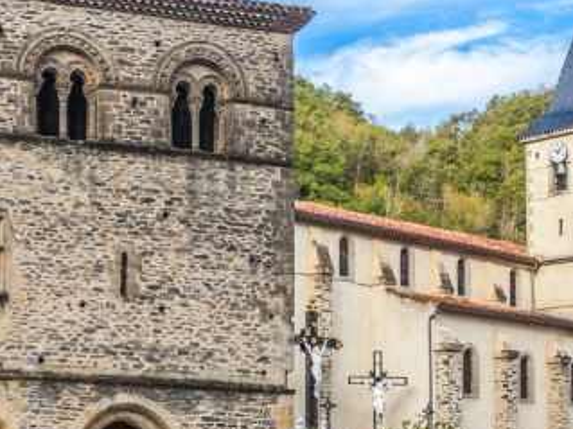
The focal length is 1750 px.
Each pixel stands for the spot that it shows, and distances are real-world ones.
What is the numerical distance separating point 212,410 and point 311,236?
21284 mm

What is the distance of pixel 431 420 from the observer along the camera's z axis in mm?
53984

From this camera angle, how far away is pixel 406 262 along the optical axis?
58.1 meters

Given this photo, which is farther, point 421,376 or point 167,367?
point 421,376

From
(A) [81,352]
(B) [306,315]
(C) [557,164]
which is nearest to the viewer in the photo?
(A) [81,352]

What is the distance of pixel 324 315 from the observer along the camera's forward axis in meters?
52.7

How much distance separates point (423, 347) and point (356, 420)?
353cm

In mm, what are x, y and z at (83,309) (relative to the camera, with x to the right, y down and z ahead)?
(-3734, 1755, 32073)

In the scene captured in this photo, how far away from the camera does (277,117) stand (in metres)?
34.5

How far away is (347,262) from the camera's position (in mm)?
55246

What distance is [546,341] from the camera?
6134 cm

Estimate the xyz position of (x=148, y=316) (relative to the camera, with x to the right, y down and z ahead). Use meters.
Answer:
(-2.58, 1.91, 32.62)

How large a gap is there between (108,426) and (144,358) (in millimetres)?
1429

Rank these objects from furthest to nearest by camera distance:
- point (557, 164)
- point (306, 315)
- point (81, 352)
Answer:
point (557, 164)
point (306, 315)
point (81, 352)

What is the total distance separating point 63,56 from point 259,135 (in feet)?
14.0

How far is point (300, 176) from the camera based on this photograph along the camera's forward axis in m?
78.6

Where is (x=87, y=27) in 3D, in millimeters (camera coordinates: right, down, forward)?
(-3755, -3523, 32773)

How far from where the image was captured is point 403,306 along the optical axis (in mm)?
55540

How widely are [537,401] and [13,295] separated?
32.0m

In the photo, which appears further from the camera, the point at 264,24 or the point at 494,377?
the point at 494,377

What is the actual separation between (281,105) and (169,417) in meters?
6.61

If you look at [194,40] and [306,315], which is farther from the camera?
[306,315]

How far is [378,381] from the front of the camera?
50740 millimetres
